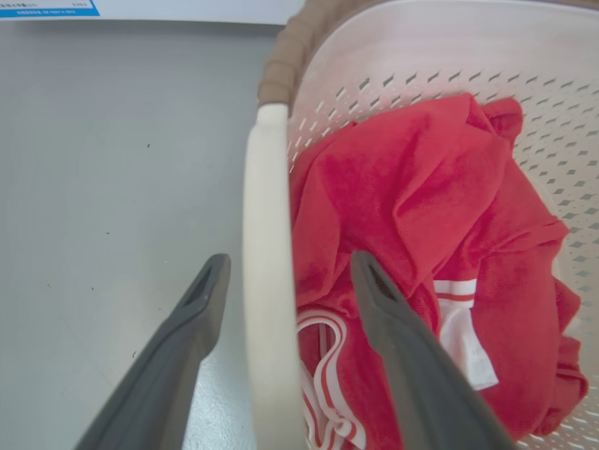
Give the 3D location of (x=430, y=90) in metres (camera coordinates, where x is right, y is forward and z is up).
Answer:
(0.067, 0.153, 0.069)

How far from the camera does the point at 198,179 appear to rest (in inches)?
8.43

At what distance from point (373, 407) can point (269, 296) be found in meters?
0.129

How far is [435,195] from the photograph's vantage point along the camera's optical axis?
0.150m

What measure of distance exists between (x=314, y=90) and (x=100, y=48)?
0.196 m

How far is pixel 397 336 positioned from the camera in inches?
2.81

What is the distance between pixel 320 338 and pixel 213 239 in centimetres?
10.0

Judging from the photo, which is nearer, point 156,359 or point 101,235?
point 156,359

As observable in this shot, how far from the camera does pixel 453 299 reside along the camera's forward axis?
6.73 inches

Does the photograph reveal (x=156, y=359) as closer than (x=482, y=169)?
Yes

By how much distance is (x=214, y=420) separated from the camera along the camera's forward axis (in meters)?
0.195

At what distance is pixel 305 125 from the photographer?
13.1cm

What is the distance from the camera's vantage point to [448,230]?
0.148 m

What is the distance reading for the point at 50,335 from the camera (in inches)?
7.44

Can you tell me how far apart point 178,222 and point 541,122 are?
25.7 cm

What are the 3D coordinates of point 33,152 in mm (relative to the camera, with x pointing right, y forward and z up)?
(-183, 198, 50)
